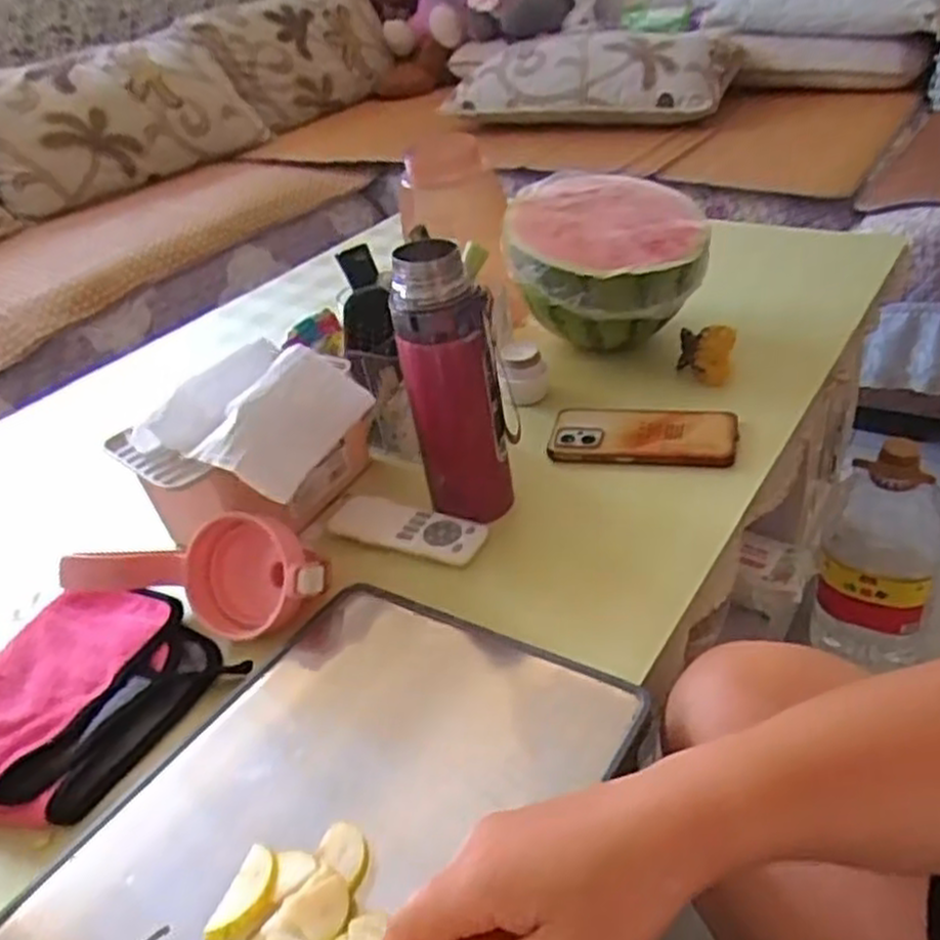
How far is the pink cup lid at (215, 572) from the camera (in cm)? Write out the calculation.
Edges: (65, 558), (288, 625)
Real size across the line of sight ≈ 16.4 cm
Apparent size = sqrt((288 - 65)^2 + (625 - 558)^2) = 233 px
Focal length ≈ 790 px
Depth = focal length * real size / apparent size = 790 * 16.4 / 233 = 55.6 cm
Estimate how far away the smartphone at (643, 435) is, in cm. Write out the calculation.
Edges: (550, 434), (738, 440)
Real size across the line of sight ≈ 16.9 cm
Apparent size = sqrt((738 - 550)^2 + (440 - 434)^2) = 188 px
Depth = focal length * real size / apparent size = 790 * 16.9 / 188 = 71.0 cm
